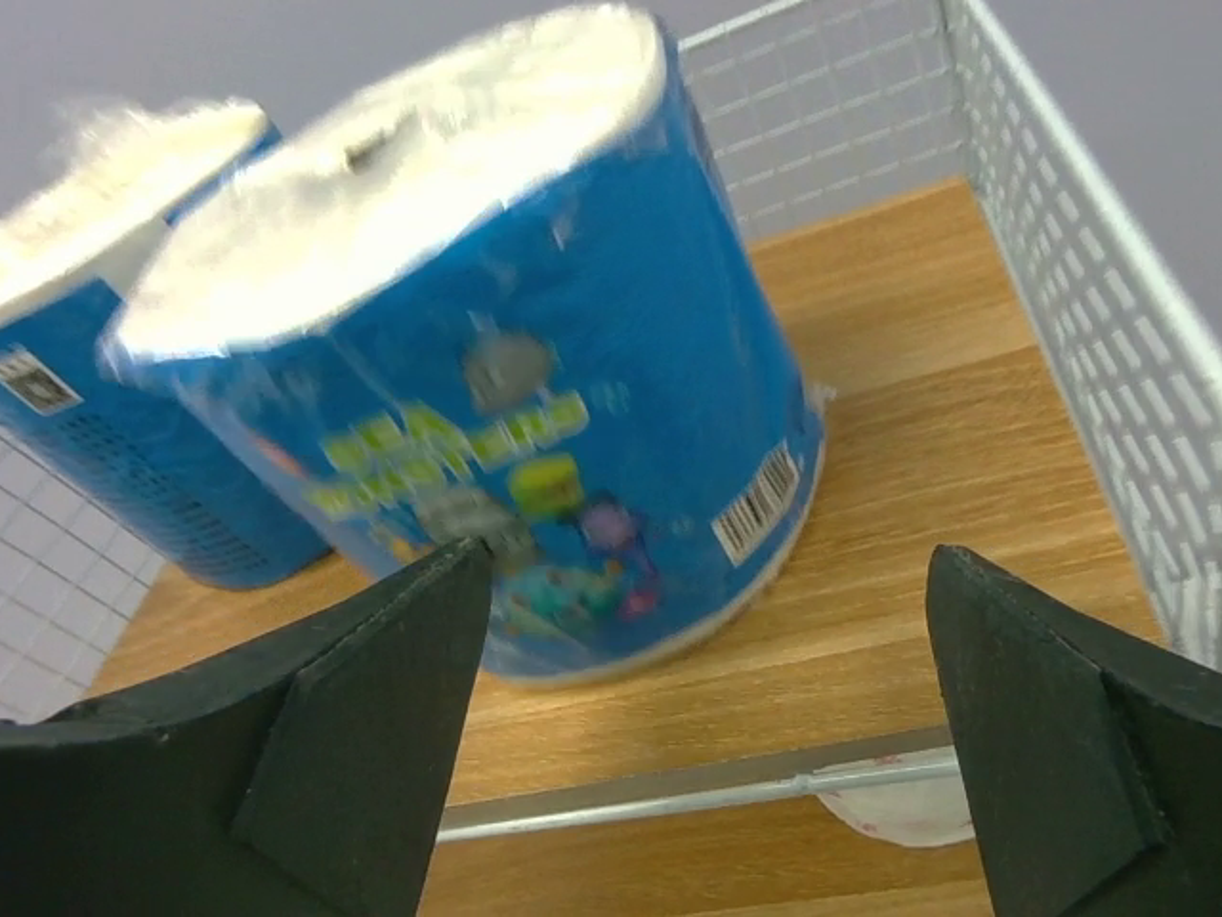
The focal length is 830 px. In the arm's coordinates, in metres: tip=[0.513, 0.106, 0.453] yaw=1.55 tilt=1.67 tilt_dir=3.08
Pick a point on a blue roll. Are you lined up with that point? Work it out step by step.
Blue roll: at (18, 295)
Where the gripper would land if lowered straight down: (767, 656)
Gap right in the image ~ -0.142 m
Gap up in the image ~ 0.066 m
Image right, in the arm's axes = (cos(yaw), sin(yaw)) = (cos(1.55), sin(1.55)) = (0.021, 1.000)
Image up, in the arm's axes = (-sin(yaw), cos(yaw)) = (-1.000, 0.021)
Move = gap right * image right + gap up * image up = -0.142 * (0.021, 1.000) + 0.066 * (-1.000, 0.021) = (-0.069, -0.141) m
Target = tip + move = (0.513, 0.106) + (-0.069, -0.141) = (0.444, -0.035) m
Distance to move = sqrt((-0.069)**2 + (-0.141)**2) = 0.157 m
Lined up (within 0.02 m)? 0.157 >= 0.02, so no
